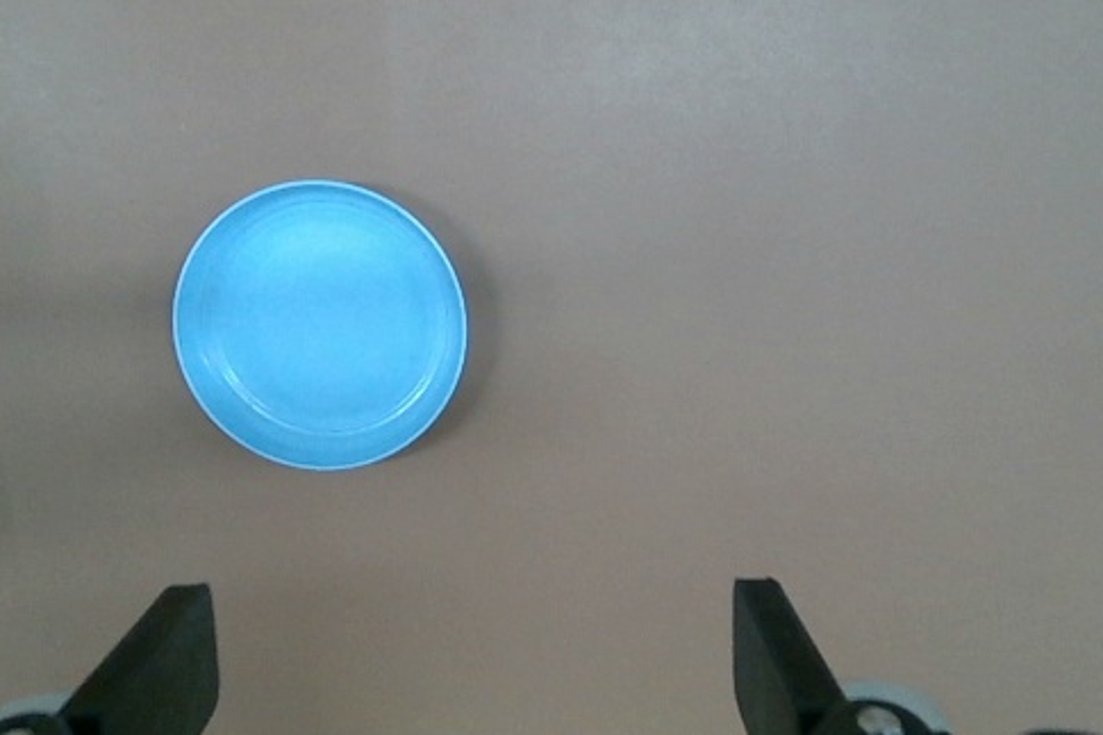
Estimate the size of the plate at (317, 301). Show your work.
Actual span ~ 19.5 cm
Opposite edges: (216, 220), (425, 429)
Apparent span = sqrt((425 - 216)**2 + (429 - 220)**2) = 296 px
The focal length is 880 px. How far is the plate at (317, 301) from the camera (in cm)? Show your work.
Depth = focal length * actual span / apparent span = 880 * 19.5 / 296 = 58.0 cm
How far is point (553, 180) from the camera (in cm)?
59.0
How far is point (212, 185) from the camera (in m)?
0.594
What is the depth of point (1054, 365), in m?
0.604
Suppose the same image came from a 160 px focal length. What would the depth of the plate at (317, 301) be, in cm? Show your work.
Depth = focal length * actual span / apparent span = 160 * 19.5 / 296 = 10.5 cm
